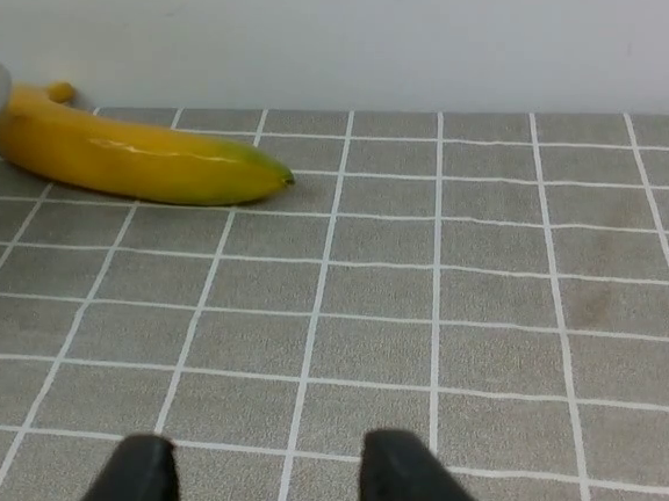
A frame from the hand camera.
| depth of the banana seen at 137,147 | 49.0 cm |
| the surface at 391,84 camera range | 59.4 cm |
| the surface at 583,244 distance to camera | 48.0 cm |
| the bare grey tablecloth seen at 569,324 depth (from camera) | 43.0 cm |
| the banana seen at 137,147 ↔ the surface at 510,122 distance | 21.2 cm |
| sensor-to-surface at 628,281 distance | 45.5 cm |
